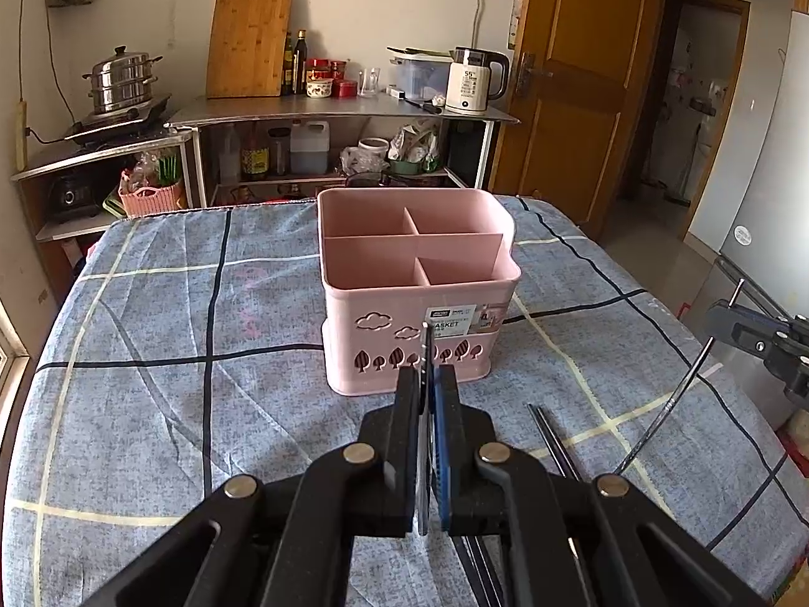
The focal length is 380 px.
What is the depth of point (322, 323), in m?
0.37
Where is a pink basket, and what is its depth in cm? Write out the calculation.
Pixel: (406, 258)
Edges: (325, 292), (516, 285)
Size in pixels = sqrt((516 - 325)^2 + (292 - 285)^2) = 191 px
Real size ≈ 13.7 cm
Depth = focal length * real size / size in pixels = 380 * 13.7 / 191 = 27.3 cm
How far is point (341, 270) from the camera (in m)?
0.28
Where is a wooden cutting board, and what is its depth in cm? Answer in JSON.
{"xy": [250, 22], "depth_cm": 111.0}
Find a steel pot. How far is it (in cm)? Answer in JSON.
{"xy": [123, 81], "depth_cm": 83.3}
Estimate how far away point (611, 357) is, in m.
0.37
